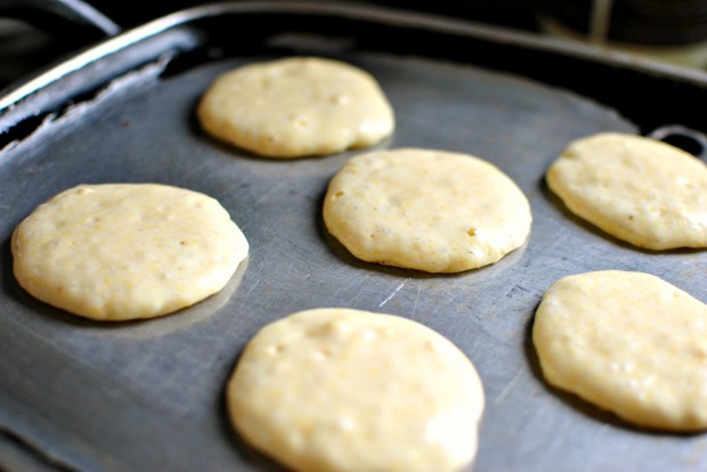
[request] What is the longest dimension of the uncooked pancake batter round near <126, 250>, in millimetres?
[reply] 83 millimetres
